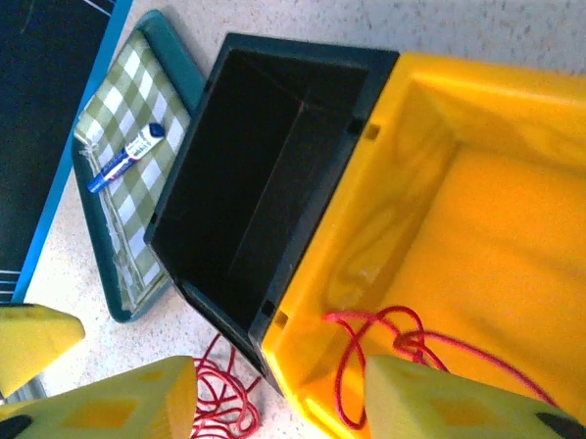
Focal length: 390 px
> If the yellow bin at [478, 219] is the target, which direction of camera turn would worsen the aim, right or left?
left
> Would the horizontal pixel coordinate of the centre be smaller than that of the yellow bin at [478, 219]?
yes
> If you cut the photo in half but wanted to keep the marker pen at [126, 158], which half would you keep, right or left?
left
